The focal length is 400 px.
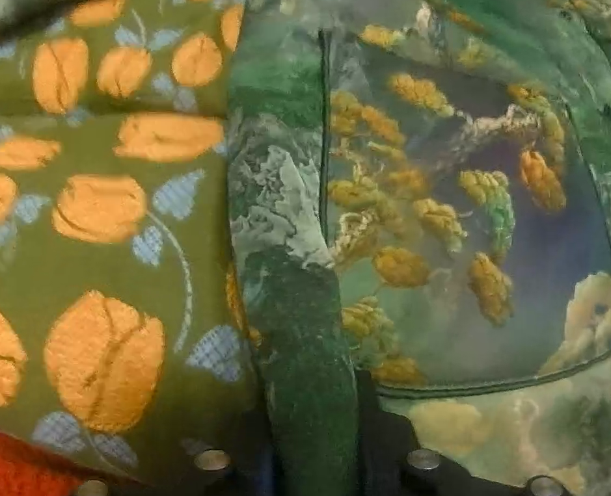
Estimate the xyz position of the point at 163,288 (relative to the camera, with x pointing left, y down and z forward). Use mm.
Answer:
(46, 13, 126)

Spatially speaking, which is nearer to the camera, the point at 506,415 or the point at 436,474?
the point at 436,474

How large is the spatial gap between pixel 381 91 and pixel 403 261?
69mm

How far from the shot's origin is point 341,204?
12.6 centimetres

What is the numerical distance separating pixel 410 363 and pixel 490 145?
0.094 meters

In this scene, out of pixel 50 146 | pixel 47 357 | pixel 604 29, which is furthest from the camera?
pixel 604 29

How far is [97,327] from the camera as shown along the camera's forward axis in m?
0.115

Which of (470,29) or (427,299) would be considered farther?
(470,29)

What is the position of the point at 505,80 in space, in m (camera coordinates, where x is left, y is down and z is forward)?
(-0.095, -0.083, 0.166)

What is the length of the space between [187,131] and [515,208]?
0.135 meters

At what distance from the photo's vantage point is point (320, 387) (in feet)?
0.300

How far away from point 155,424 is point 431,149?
0.133 m

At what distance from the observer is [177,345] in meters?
0.118

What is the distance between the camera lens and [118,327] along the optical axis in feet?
0.383

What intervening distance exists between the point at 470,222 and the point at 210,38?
0.147m

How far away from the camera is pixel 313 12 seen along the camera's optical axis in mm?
159

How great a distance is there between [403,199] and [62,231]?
4.71 inches

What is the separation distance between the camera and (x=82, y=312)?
0.115 m

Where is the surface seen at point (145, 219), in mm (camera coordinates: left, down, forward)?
(57, -11, 137)

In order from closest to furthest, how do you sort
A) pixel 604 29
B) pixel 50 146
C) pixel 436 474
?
pixel 436 474
pixel 50 146
pixel 604 29

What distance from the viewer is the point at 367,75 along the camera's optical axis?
0.489 ft

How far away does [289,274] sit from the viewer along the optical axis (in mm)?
107
